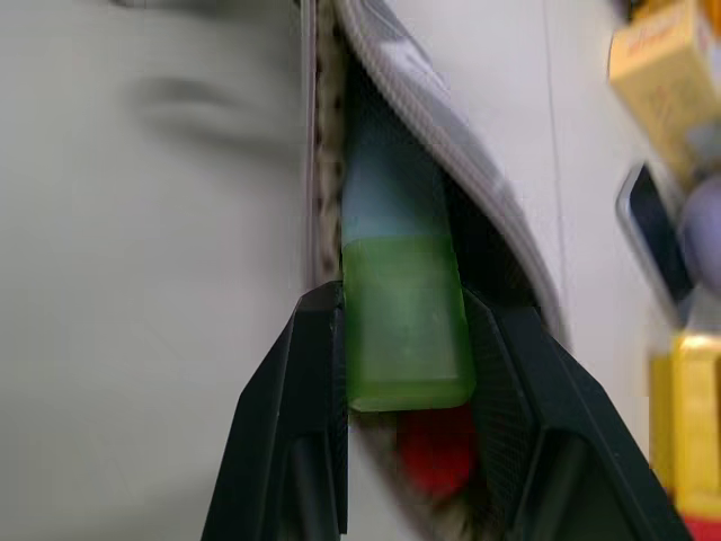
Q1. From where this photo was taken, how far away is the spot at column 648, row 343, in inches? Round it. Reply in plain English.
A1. The spot at column 648, row 343 appears at a camera distance of 14 inches.

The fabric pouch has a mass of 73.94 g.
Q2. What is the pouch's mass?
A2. The pouch has a mass of 73.94 g.

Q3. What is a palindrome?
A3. A palindrome is a word or phrase that reads the same forwards and backwards.

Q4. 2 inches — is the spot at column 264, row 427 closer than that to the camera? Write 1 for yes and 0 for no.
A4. 0

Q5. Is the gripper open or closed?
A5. It is partly open, with a finger on each side of a green-ended object.

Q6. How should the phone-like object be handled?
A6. Gently, by its edges, without pressing the screen.

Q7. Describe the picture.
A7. Two black gripper fingers are on either side of a translucent green-ended object in an open fabric pouch on a pale surface, with a yellow box, a phone-like device and other items blurred at the right.

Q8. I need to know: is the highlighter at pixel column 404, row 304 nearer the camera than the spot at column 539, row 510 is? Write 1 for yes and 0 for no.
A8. 0

